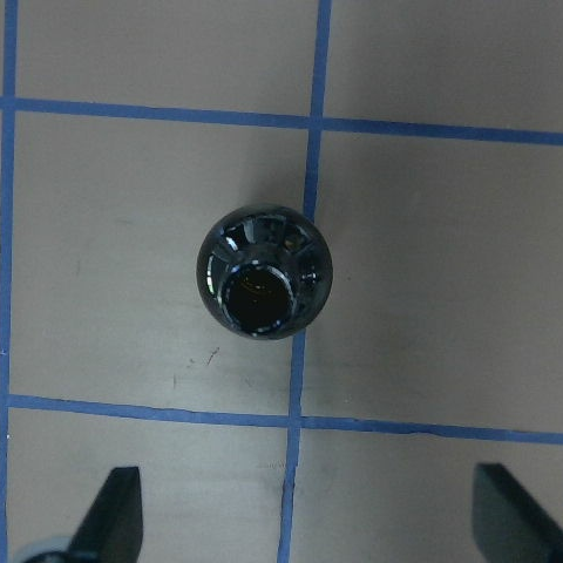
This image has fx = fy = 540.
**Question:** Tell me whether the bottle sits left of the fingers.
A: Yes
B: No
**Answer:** A

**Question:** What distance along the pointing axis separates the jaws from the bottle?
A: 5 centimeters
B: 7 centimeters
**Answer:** B

